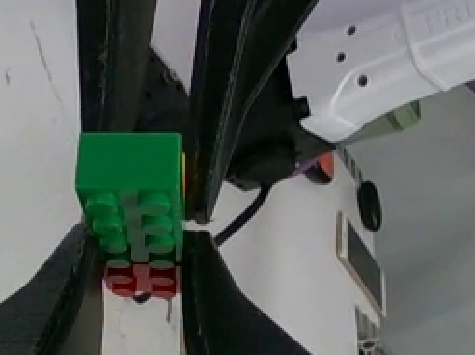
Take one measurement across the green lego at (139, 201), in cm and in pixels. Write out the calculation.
Real span ≈ 1.5 cm
Edges: (82, 201), (182, 201)
Span in the image = 182 - 82 = 100 px
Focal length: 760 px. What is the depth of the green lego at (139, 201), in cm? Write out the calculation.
Depth = focal length × real span / span in the image = 760 × 1.5 / 100 = 11.4 cm
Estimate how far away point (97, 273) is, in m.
0.11
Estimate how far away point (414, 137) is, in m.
1.12
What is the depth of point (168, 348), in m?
0.09
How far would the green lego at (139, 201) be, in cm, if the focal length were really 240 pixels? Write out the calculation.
Depth = focal length × real span / span in the image = 240 × 1.5 / 100 = 3.6 cm
